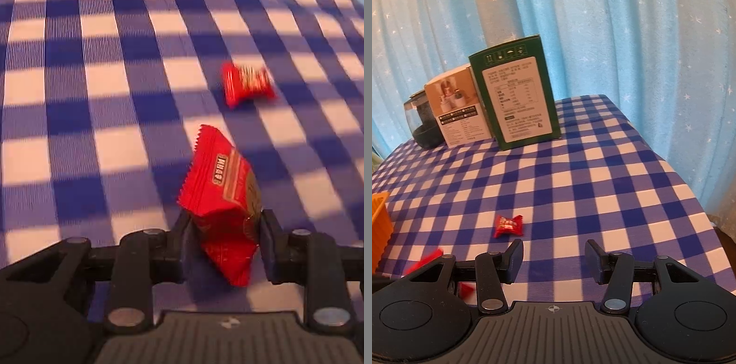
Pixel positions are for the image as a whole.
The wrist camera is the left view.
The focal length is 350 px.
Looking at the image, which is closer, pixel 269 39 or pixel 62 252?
pixel 62 252

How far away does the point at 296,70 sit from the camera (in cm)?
26.5

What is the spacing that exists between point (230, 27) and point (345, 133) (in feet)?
0.427

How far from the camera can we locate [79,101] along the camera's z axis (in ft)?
0.688

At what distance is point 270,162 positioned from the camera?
0.215m

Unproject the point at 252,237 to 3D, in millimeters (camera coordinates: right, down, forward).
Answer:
(29, 23, 144)

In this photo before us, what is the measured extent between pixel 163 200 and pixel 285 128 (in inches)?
4.01

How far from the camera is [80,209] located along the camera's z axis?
0.179 m

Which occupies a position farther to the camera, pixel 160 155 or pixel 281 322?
pixel 160 155

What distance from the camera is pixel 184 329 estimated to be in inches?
2.44

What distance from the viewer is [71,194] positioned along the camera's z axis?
0.181 m

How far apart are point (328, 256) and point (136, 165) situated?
0.435ft

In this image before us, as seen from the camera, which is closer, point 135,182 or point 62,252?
point 62,252

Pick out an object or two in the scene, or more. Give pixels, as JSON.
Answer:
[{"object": "pinched red snack packet", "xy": [222, 196]}]

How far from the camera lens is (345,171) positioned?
0.223m

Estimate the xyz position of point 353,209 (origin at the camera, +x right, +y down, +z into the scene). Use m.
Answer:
(0.111, 0.020, 0.209)

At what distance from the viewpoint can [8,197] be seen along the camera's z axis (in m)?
0.172
